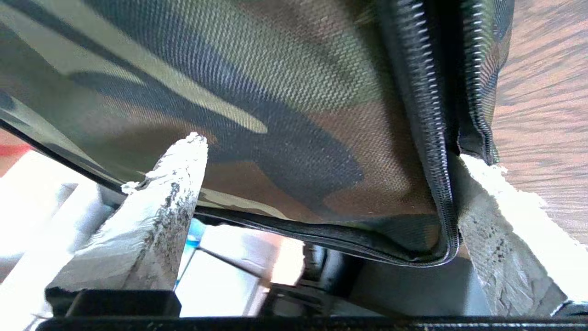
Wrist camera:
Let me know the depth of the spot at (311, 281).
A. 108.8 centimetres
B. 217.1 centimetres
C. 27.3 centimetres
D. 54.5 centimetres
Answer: D. 54.5 centimetres
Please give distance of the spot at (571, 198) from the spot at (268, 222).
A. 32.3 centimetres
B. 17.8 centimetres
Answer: A. 32.3 centimetres
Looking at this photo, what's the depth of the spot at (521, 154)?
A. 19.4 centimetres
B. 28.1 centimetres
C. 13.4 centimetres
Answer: B. 28.1 centimetres
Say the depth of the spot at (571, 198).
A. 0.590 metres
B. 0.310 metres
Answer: B. 0.310 metres
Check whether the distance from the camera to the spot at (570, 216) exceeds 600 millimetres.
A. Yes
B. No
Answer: B. No
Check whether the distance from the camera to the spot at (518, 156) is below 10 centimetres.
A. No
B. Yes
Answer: A. No
